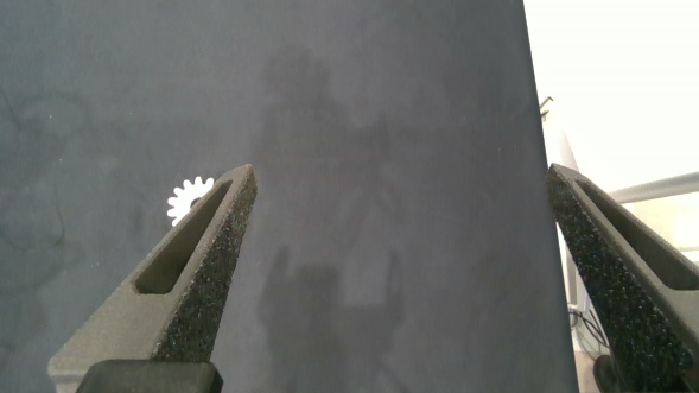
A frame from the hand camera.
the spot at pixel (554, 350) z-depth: 37.5 cm.
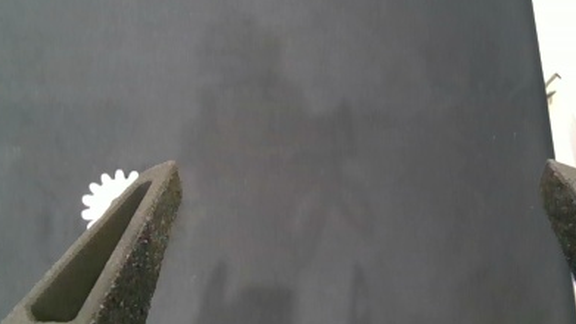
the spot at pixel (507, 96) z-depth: 40.6 cm.
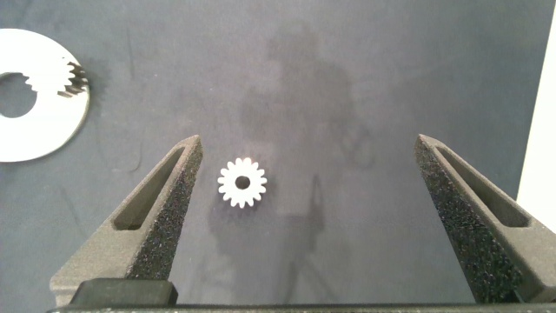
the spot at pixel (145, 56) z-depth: 31.7 cm.
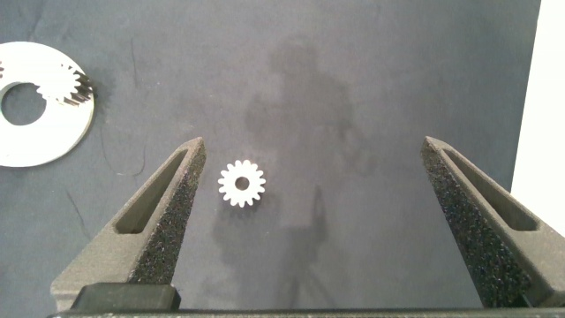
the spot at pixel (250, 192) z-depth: 30.7 cm.
